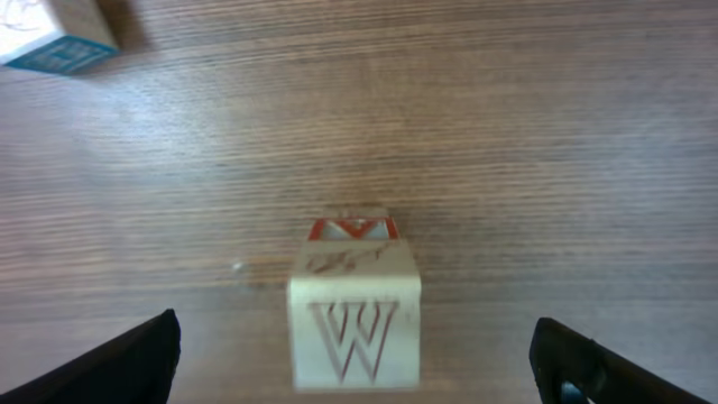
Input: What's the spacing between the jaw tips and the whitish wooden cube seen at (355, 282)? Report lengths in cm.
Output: about 2 cm
